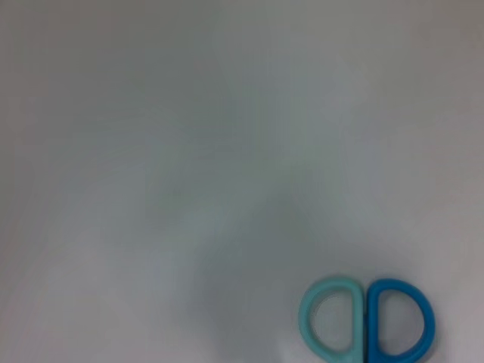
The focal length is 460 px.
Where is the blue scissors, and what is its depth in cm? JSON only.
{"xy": [328, 286], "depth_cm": 19.2}
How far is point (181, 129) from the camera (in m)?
0.203
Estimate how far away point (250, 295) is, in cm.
19.7
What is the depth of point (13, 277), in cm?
20.6
